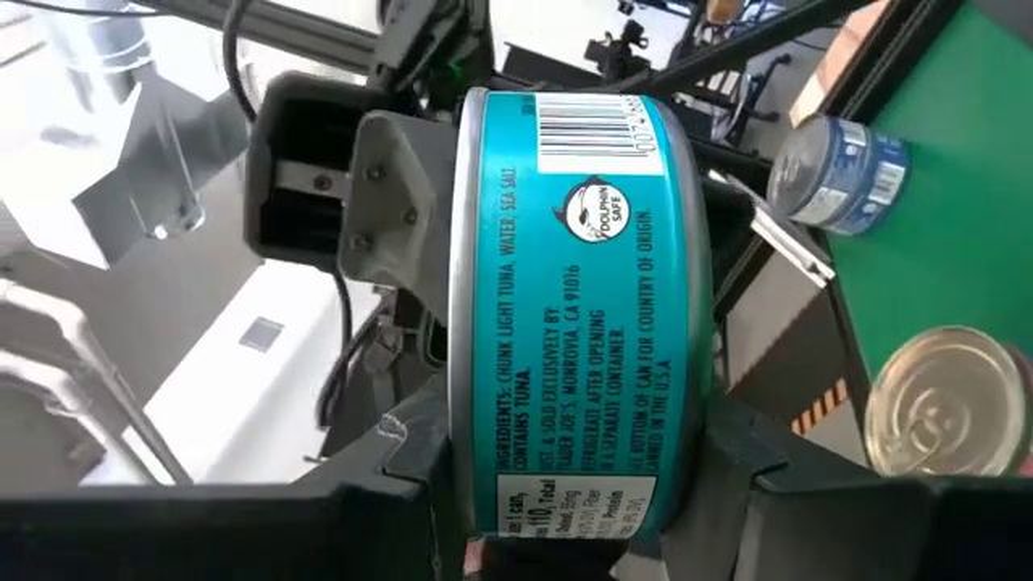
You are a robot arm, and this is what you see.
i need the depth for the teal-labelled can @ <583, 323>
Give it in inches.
I'd say 2.8 inches.
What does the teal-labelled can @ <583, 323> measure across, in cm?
Approximately 3.6 centimetres.
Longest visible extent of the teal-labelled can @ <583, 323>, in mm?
Looks like 75 millimetres.
